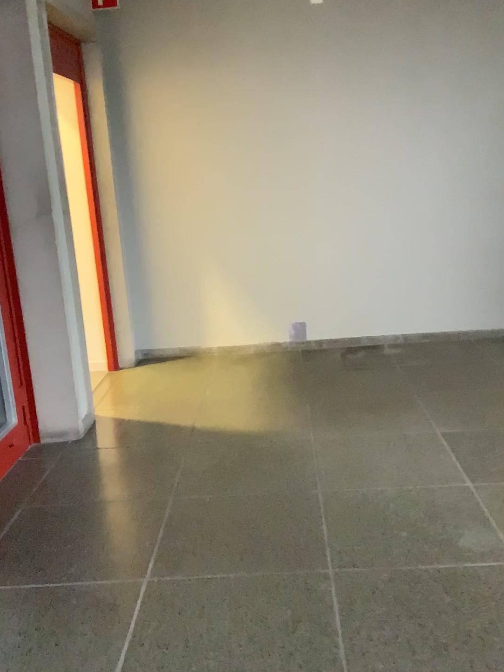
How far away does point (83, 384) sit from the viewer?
433 centimetres

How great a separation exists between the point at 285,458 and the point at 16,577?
1456 millimetres

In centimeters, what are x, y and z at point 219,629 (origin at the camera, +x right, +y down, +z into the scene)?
(-11, 96, 241)

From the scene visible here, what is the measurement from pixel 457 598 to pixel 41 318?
8.74 feet

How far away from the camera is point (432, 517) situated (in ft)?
9.98

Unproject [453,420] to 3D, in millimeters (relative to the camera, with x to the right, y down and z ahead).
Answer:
(1132, 471, 4125)

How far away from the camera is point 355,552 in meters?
2.82

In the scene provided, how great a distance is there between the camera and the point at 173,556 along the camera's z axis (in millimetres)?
2883

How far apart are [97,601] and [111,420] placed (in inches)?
75.2

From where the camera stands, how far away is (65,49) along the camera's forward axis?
16.0 ft

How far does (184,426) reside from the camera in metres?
4.27

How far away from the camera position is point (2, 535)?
10.3 ft

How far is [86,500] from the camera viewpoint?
135 inches

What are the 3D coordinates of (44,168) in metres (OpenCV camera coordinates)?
(-1.12, -0.90, 4.01)

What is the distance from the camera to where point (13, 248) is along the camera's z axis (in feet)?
13.0

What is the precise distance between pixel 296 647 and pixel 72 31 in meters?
4.17
